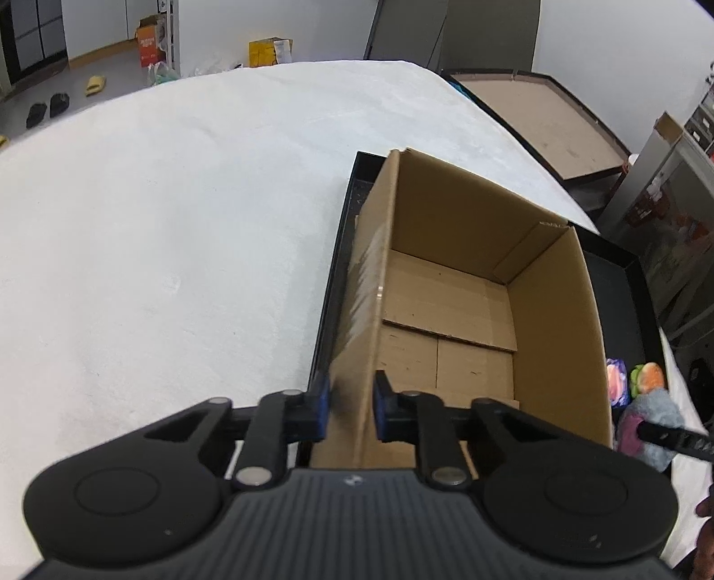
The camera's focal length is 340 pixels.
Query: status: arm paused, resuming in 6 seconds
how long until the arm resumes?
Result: 6 seconds
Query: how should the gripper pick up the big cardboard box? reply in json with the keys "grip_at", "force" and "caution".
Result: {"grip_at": "the upper edge of one side wall", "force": "gentle but firm", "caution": "don't crush or bend the thin cardboard"}
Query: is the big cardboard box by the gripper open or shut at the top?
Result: open at the top
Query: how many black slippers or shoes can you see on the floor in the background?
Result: there are two black ones on the floor.
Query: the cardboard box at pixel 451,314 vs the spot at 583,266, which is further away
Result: The cardboard box at pixel 451,314.
